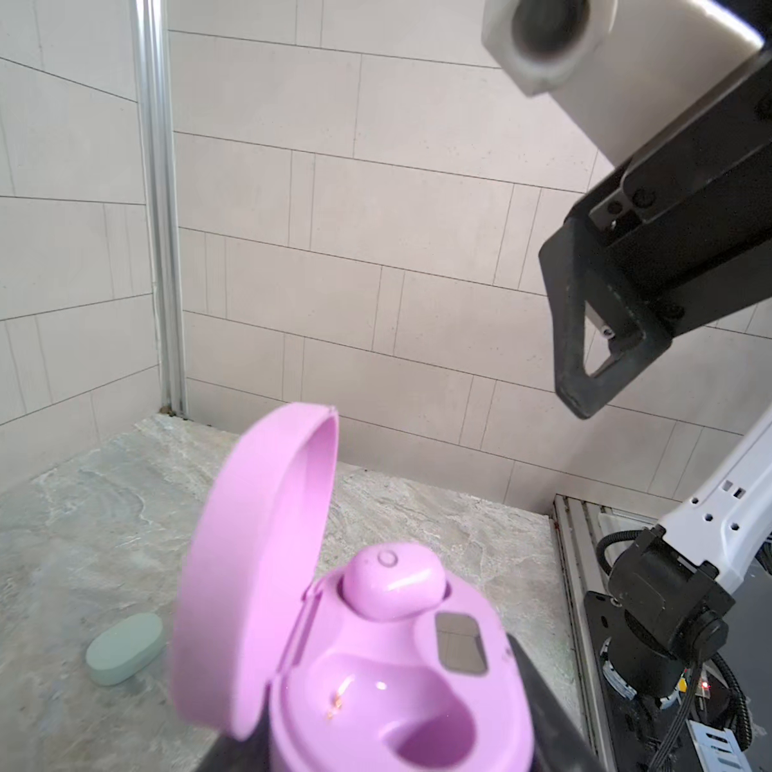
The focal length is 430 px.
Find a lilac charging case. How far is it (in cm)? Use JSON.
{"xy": [386, 679], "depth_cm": 7.0}
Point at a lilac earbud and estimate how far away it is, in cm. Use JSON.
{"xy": [395, 574], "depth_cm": 8.3}
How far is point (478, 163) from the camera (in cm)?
58.7
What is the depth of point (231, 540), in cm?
6.5
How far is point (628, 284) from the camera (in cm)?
17.7
